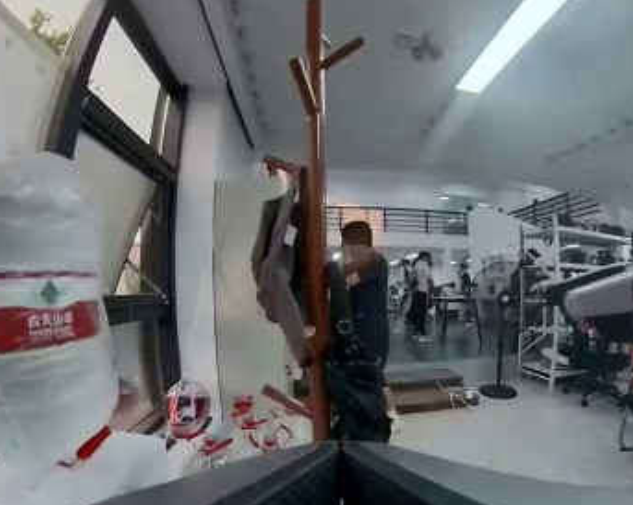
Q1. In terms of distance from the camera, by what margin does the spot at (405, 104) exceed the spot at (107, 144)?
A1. About 134cm.

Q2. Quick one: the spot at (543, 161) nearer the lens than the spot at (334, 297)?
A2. No.

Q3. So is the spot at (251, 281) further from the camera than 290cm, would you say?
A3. No.

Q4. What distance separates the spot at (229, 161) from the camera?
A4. About 208cm.

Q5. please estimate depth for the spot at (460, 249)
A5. About 380cm.

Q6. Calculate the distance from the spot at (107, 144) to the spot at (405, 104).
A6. About 238cm.

